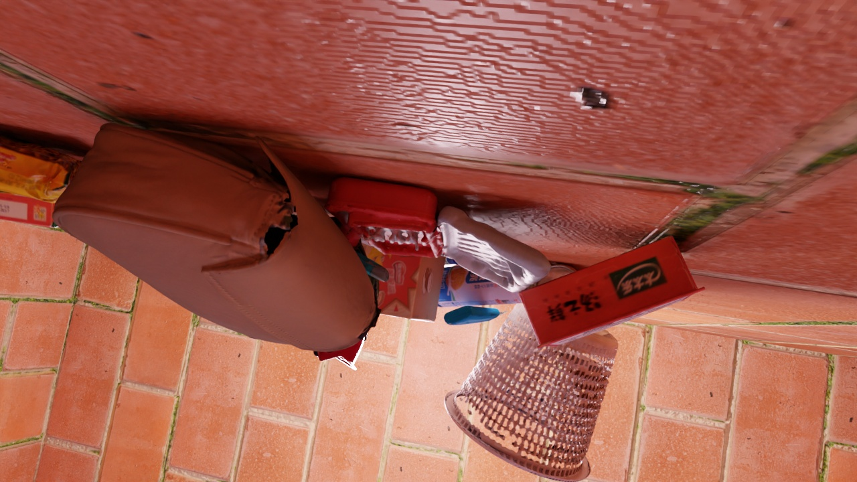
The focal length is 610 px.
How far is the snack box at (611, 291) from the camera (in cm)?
45.4
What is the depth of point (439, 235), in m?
0.454
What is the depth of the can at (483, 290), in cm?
77.6
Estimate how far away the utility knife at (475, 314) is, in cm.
79.9
